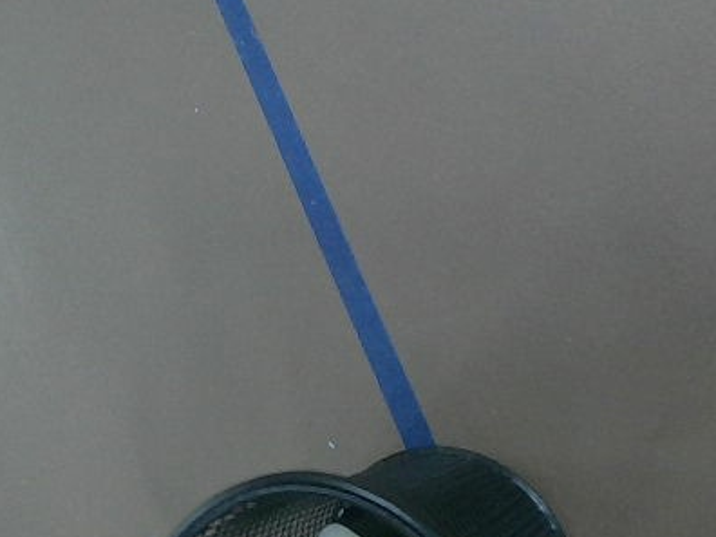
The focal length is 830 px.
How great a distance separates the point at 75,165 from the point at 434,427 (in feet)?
0.579

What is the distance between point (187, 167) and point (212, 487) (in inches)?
4.58

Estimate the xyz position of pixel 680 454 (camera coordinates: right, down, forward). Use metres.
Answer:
(0.093, 0.054, 0.238)

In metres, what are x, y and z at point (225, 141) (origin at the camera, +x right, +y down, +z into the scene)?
(-0.049, -0.046, 0.306)

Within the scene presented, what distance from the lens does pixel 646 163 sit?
9.84 inches

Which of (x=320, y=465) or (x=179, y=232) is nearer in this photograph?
(x=320, y=465)

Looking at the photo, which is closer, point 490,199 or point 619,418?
point 619,418

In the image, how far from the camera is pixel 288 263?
0.292m

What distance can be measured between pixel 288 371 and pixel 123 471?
0.252ft

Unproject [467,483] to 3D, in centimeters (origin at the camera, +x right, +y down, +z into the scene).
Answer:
(3.0, 5.8, 22.6)

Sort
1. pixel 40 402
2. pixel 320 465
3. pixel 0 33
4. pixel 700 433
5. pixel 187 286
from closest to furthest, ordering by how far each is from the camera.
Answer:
1. pixel 700 433
2. pixel 320 465
3. pixel 187 286
4. pixel 40 402
5. pixel 0 33

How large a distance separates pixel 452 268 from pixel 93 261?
0.143 m

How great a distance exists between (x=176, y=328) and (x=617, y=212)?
0.524ft

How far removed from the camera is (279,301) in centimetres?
29.1

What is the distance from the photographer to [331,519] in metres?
0.241

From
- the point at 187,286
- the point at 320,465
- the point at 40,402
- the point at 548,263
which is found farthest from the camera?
the point at 40,402

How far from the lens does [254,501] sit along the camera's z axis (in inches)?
7.48

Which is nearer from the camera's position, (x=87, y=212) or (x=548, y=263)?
(x=548, y=263)

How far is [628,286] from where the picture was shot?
248 mm

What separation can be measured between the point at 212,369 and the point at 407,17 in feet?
0.461

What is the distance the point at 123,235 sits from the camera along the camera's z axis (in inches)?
12.55

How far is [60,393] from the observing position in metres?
0.323

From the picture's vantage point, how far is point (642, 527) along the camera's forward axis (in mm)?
240
